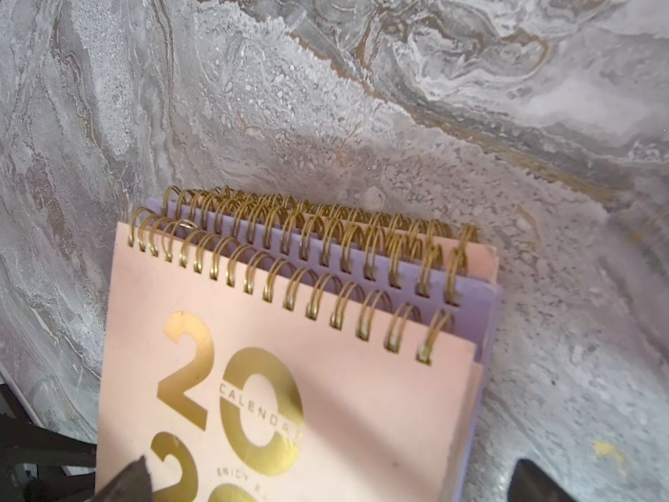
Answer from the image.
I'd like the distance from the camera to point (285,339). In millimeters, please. 117
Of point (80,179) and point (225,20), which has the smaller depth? point (225,20)
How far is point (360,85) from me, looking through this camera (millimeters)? 180
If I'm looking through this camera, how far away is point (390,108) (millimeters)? 172
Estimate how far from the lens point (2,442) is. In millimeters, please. 178
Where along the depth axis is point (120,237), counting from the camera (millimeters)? 165
